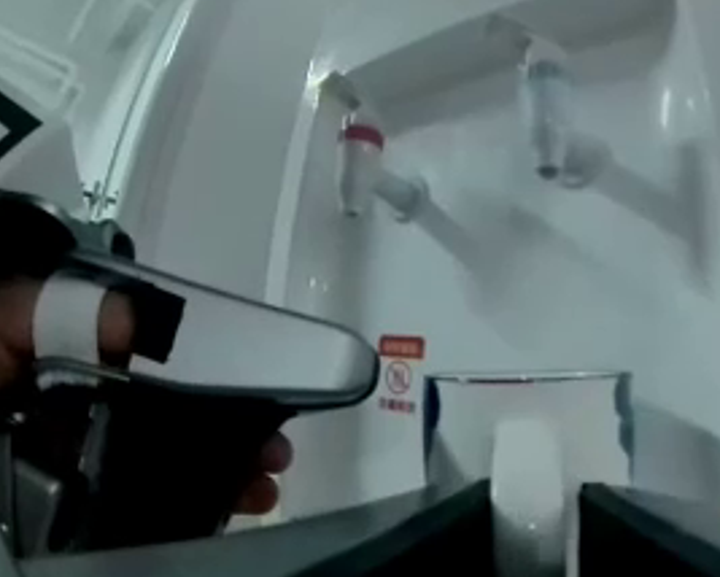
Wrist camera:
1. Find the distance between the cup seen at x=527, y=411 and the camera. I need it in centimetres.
10.3 centimetres
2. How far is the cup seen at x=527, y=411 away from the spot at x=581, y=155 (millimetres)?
129 millimetres
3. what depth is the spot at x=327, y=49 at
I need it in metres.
0.289 metres
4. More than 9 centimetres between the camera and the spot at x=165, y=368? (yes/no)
yes
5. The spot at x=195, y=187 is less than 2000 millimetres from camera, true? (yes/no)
yes
